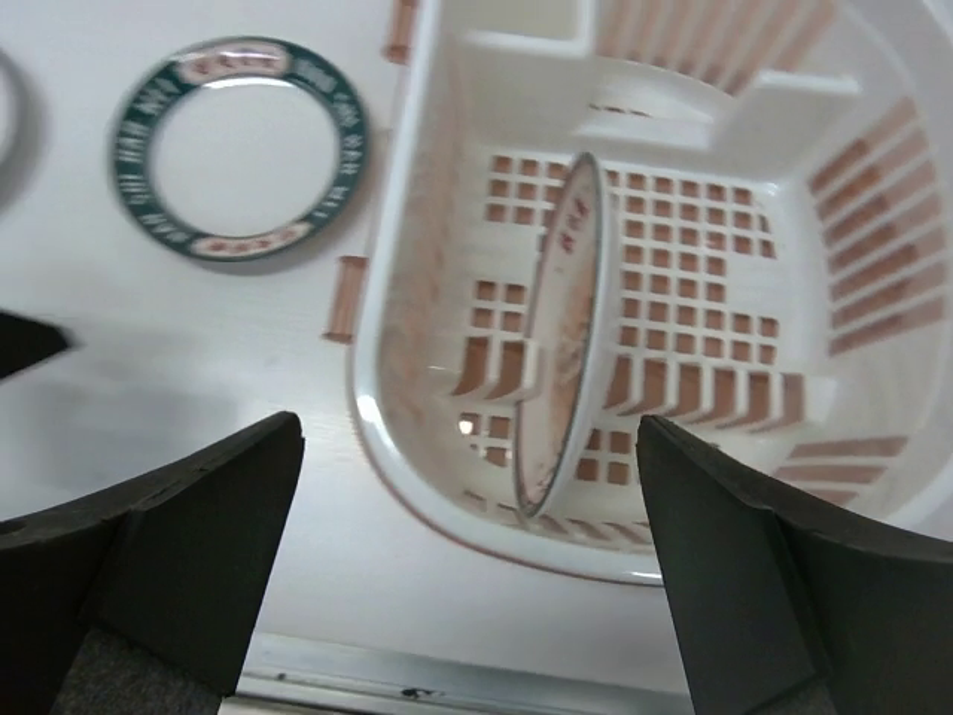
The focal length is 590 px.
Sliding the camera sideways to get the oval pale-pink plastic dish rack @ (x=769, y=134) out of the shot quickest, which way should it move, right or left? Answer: left
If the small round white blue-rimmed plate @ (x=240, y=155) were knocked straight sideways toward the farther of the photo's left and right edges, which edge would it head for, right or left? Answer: right
